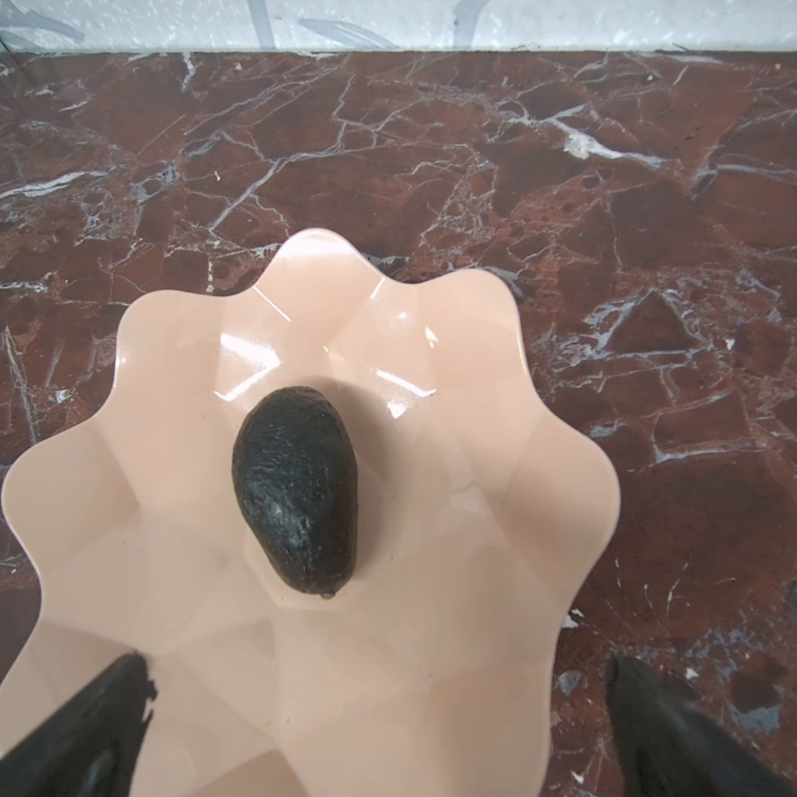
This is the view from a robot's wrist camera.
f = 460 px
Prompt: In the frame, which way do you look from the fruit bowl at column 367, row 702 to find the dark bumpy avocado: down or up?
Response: up

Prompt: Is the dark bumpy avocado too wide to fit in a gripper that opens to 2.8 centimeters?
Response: Yes

